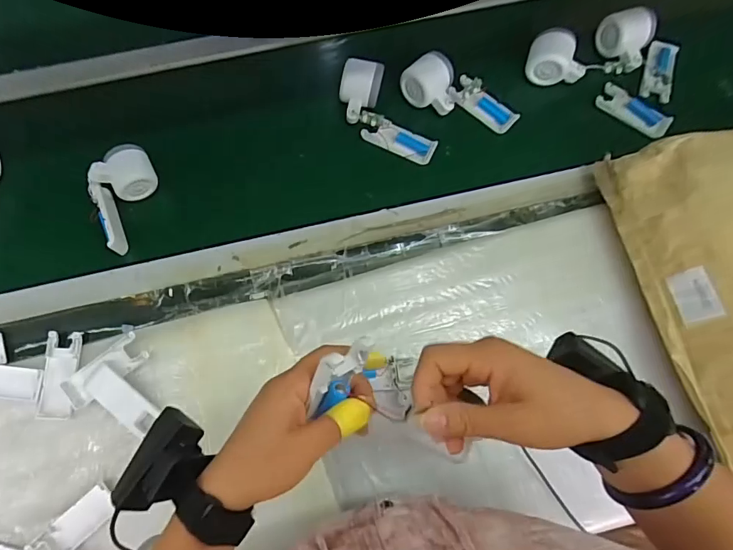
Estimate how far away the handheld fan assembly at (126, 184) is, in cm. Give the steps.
Edges: (122, 144), (122, 256)
Real span ≈ 14.9 cm
Span in pixels = 256 - 144 = 112 px
Focal length ≈ 460 px
Depth = focal length * real span / span in pixels = 460 * 14.9 / 112 = 61.2 cm
